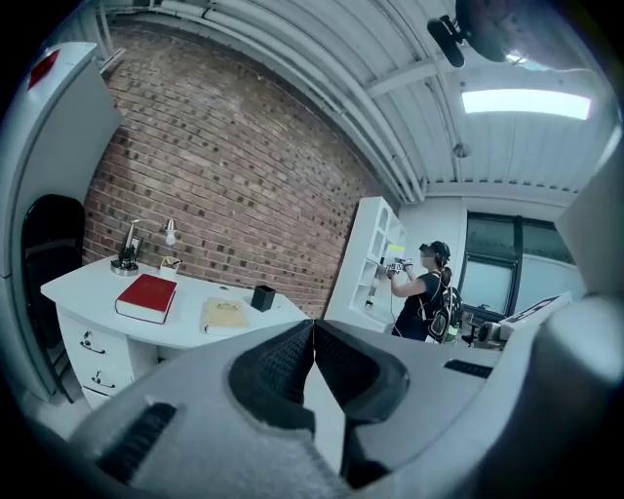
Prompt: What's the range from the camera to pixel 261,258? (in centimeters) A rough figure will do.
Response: approximately 104cm

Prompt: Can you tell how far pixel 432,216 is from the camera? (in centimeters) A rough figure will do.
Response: approximately 198cm

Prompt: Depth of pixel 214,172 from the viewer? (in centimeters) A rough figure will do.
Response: approximately 76cm

